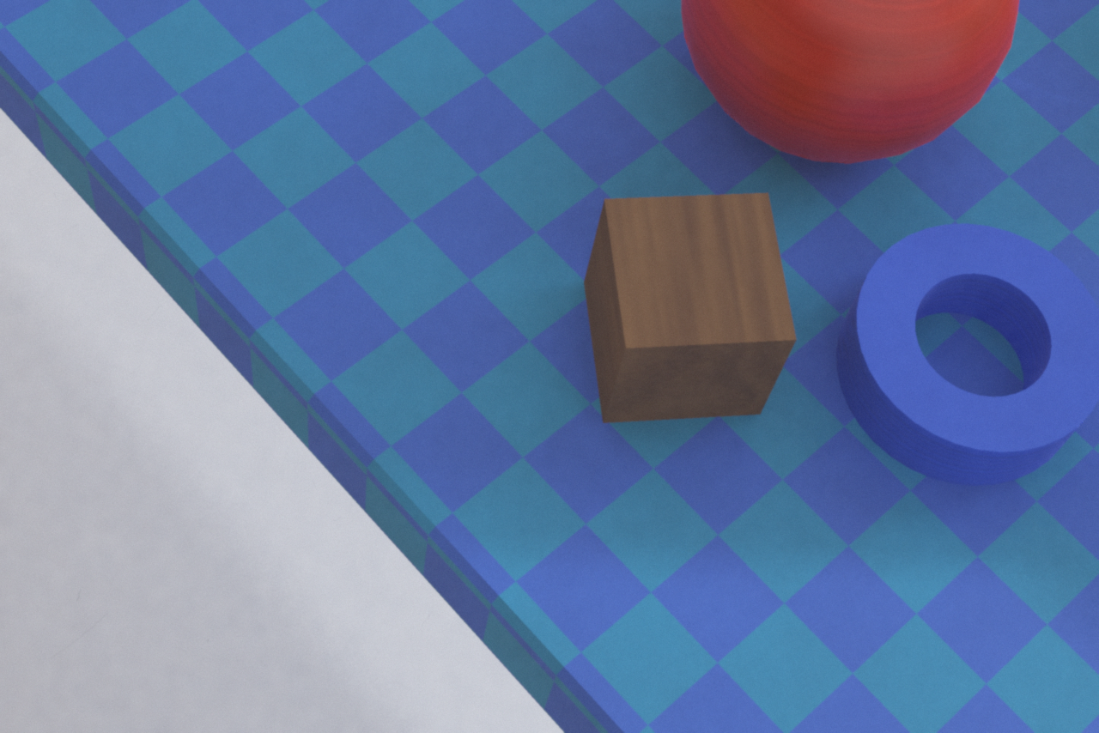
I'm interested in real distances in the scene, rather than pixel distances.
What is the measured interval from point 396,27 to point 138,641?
2.579ft

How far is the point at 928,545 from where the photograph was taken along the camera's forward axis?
41.2 cm

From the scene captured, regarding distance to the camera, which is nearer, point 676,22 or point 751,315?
point 751,315

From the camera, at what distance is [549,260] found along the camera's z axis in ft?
1.428

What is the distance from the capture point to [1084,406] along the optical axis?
411 millimetres

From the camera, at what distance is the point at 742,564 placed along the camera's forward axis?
405mm

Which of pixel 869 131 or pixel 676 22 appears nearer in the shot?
pixel 869 131

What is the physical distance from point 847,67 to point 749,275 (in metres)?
0.052

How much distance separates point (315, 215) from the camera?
0.434 m

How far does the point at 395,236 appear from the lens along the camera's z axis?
0.434m

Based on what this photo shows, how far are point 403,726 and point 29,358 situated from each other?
1.196 feet

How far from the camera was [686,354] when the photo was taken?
390mm

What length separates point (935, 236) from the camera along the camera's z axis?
1.402 ft

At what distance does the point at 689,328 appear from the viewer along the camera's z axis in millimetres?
388

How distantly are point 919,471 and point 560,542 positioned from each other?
86 mm

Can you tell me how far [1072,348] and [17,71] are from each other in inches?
10.24

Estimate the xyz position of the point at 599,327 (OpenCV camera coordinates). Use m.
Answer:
(0.011, -0.009, 0.415)

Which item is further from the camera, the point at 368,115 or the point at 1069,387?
the point at 368,115

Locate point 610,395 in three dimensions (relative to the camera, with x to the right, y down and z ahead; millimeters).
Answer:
(14, 6, 406)

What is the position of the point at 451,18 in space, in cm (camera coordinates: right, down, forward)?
(-2.5, -8.9, 46.5)

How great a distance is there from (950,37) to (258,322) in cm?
16.9
